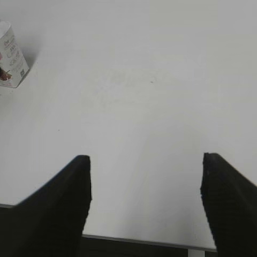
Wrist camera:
[INFO] the bottle @ (4, 53) forward distance from tips along the gripper's pointing direction: 12.3 inches
[INFO] the bottle @ (4, 53) offset left or right of the jaws: left by 8.3 inches
